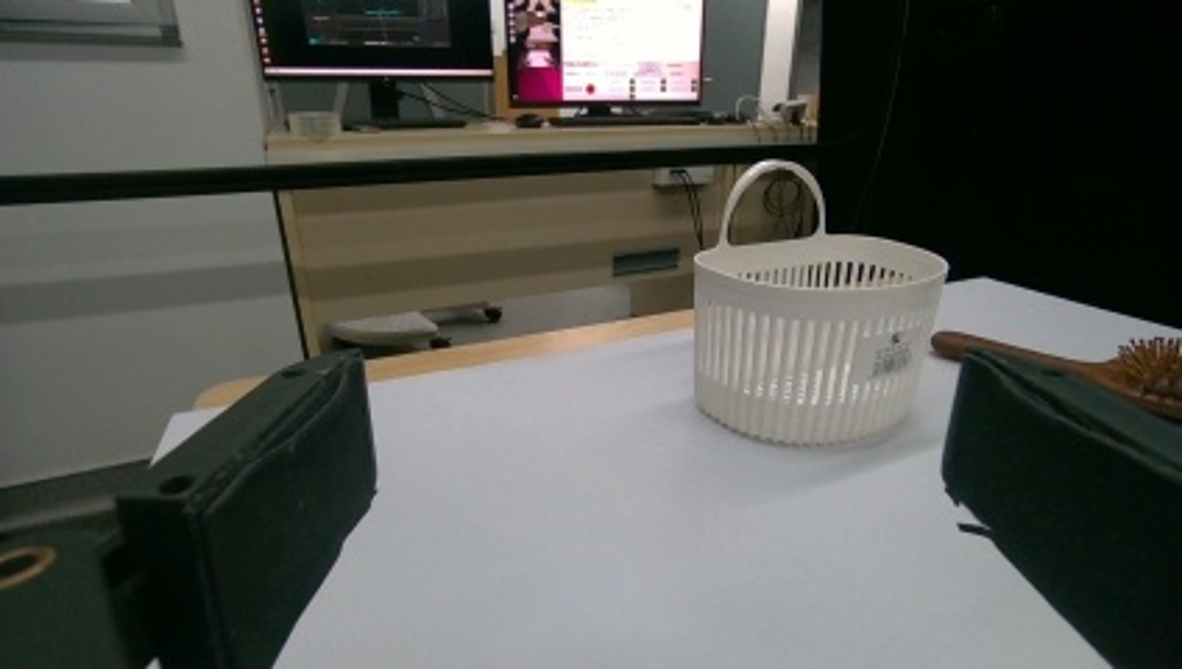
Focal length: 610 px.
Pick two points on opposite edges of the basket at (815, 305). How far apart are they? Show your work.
Real size ≈ 14.1 cm
Edge pixels: (695, 279), (927, 341)
Size in the image = sqrt((927 - 695)^2 + (341 - 279)^2) = 240 px
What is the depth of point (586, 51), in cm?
175.5
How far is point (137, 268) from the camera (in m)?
1.187
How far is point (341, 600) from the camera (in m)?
0.252
